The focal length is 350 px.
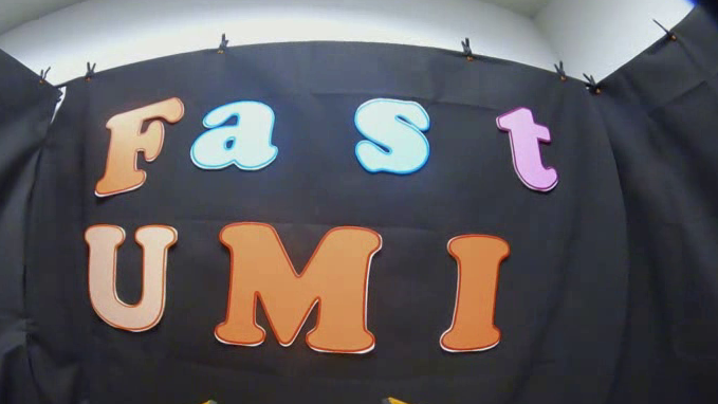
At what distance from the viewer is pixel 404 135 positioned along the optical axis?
30.78 inches

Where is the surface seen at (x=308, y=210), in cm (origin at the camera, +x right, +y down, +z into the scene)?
(-10.4, 2.0, 71.2)

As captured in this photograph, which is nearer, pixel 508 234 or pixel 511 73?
pixel 508 234

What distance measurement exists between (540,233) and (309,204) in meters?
0.540

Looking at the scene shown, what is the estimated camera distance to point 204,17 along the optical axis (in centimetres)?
96.2

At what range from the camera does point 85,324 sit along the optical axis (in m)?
0.610

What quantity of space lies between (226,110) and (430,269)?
24.71 inches

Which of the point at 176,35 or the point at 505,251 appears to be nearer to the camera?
the point at 505,251

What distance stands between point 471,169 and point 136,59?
1065mm

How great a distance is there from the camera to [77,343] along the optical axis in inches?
23.51

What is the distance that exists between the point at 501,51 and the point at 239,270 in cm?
108.7

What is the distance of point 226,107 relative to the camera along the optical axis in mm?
778

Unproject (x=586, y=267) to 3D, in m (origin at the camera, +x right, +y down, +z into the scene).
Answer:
(0.579, 0.149, 0.722)

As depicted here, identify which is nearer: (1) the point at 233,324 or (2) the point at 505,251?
(1) the point at 233,324

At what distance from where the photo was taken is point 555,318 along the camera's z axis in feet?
2.262

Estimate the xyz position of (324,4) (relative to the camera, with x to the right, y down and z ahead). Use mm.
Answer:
(-79, -787, 1005)

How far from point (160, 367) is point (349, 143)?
0.724 m

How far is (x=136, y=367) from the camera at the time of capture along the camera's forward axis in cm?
58.8

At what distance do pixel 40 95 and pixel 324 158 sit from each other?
994mm

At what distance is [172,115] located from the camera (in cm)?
77.0

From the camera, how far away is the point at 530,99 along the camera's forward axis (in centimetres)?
86.0
